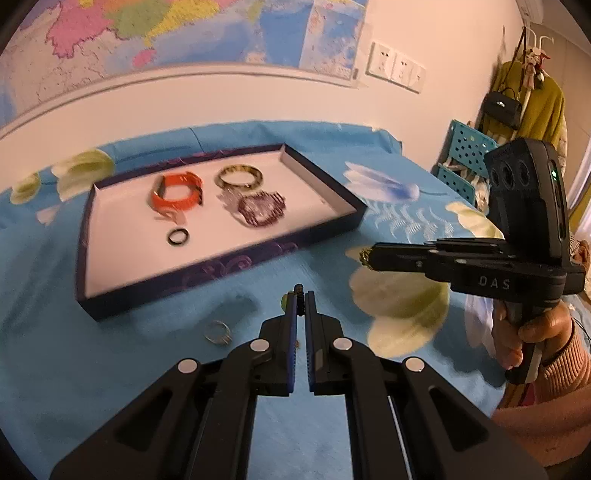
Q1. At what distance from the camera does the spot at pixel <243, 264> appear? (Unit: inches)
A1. 7.7 in

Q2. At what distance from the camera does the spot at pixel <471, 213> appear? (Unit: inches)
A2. 14.9 in

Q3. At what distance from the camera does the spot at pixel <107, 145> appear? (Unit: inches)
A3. 10.1 in

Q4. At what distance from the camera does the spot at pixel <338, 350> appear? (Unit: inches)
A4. 3.0 in

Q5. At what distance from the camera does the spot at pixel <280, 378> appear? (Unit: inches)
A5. 2.7 in

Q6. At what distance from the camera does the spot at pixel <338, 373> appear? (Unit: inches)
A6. 2.7 in

